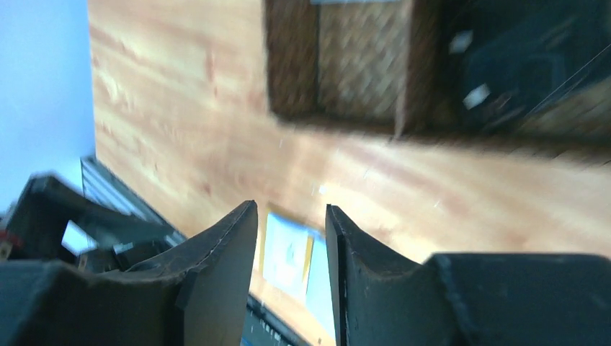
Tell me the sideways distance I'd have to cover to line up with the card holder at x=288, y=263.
1.1 cm to the left
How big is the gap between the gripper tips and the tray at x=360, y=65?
17.4 cm
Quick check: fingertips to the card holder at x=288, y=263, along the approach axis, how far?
7.1 cm
